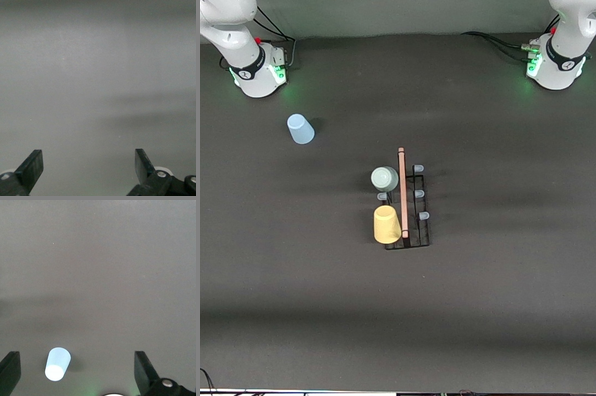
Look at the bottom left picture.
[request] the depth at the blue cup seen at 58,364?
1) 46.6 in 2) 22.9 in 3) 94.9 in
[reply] 2)
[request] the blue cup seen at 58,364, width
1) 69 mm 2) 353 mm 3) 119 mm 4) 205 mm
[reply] 1)
